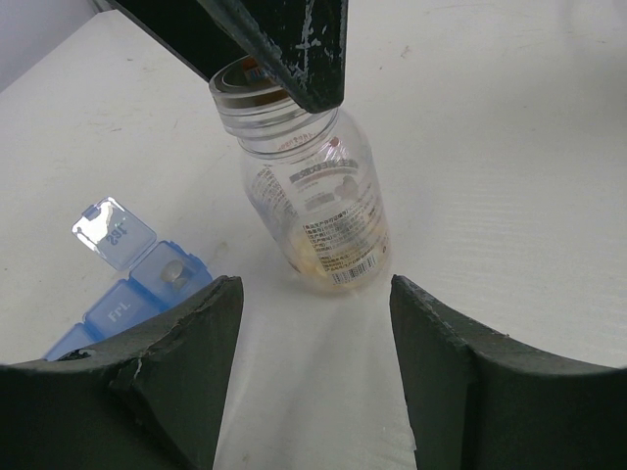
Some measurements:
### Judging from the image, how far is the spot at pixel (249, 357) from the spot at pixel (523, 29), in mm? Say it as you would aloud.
Two hundred eighty-nine millimetres.

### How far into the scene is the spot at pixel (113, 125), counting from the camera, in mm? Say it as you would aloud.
Three hundred fifty-eight millimetres.

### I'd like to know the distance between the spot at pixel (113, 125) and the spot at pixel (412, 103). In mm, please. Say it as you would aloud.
Two hundred seventy-five millimetres.

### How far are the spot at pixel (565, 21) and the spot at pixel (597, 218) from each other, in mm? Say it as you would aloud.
One hundred seventy-seven millimetres.

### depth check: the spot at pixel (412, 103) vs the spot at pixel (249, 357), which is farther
The spot at pixel (412, 103).

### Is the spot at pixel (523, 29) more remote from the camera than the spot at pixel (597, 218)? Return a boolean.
True

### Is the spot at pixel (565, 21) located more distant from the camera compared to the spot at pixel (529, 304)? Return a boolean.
True

